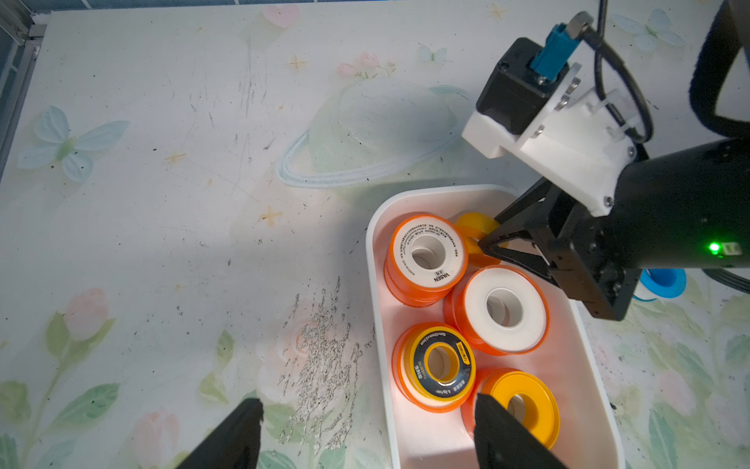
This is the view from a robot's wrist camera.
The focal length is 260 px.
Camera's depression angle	67°
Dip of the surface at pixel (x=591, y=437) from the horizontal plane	71°
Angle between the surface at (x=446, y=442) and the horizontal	1°
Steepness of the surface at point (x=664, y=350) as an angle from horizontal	0°
